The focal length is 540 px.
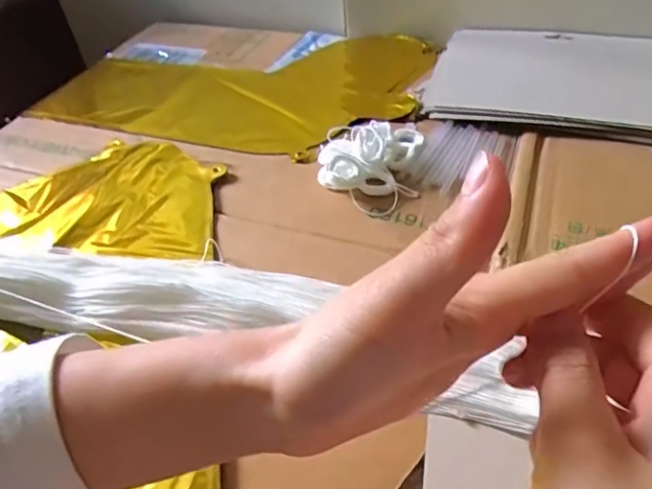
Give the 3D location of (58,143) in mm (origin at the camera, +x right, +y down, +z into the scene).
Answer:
(-247, -93, 500)

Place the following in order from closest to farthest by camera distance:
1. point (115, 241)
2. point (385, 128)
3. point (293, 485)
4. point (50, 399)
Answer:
point (50, 399) < point (293, 485) < point (115, 241) < point (385, 128)

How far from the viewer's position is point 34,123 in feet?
1.73

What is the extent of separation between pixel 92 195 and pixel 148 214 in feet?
0.17

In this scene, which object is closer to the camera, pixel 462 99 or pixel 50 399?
pixel 50 399

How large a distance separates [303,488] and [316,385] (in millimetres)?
144

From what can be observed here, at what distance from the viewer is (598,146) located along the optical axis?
0.43 meters

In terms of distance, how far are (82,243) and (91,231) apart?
11mm

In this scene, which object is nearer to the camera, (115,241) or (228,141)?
(115,241)

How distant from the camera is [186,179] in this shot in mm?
422

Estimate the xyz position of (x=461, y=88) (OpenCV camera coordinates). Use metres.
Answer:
(0.130, -0.149, 0.519)

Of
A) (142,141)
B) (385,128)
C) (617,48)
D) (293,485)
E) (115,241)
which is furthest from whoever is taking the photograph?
(617,48)

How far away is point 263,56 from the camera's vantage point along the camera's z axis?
609mm

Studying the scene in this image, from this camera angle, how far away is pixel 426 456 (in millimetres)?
256

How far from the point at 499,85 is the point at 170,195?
325 mm

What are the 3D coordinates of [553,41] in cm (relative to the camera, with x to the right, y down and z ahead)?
(22.9, -20.3, 54.3)

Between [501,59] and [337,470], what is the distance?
1.431ft

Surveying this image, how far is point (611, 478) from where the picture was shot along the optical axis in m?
0.12

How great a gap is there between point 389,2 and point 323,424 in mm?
632

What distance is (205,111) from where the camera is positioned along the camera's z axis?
52.1cm

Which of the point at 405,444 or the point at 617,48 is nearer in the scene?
the point at 405,444

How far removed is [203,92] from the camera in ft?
1.79

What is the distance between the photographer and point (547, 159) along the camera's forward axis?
0.42 meters
